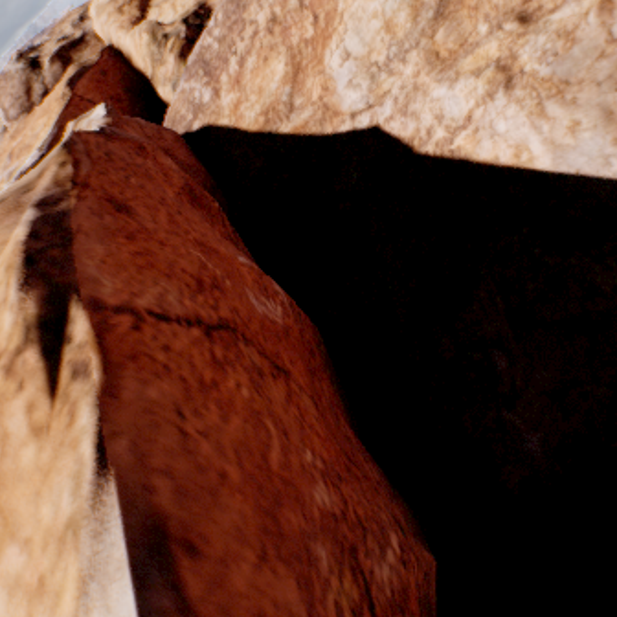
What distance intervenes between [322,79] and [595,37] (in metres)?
9.94

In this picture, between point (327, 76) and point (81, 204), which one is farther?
point (327, 76)

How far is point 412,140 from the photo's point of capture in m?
16.0

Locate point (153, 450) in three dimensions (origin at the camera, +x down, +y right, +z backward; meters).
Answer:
(0.98, -1.11, -4.56)

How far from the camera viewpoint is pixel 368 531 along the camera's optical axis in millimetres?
6581

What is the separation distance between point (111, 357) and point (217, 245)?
463 centimetres

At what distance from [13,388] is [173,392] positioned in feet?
4.78

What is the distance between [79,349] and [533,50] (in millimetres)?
12526

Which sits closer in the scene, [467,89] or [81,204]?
[81,204]

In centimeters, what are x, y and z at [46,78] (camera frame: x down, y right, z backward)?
(-1948, -2178, -4816)

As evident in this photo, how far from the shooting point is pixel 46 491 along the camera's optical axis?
4717mm

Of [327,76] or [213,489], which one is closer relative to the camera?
[213,489]

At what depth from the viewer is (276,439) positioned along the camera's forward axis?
601cm

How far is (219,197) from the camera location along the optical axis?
22443 millimetres

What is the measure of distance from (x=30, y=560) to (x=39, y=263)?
9.03 ft

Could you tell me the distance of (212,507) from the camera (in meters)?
4.38

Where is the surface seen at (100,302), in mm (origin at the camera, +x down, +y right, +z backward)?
(-111, -1940, -5717)

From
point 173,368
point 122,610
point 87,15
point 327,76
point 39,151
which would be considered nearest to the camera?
point 122,610

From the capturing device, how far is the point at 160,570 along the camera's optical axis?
152 inches

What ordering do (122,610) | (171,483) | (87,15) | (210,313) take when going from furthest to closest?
(87,15) → (210,313) → (171,483) → (122,610)

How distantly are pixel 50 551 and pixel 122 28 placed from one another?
3761cm

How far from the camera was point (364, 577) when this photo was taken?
5922mm

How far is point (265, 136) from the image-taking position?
21.7 metres
